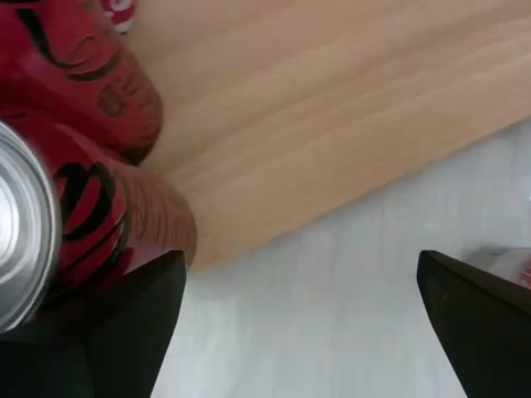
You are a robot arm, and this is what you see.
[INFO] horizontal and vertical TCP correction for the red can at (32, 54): 65 mm left and 60 mm up
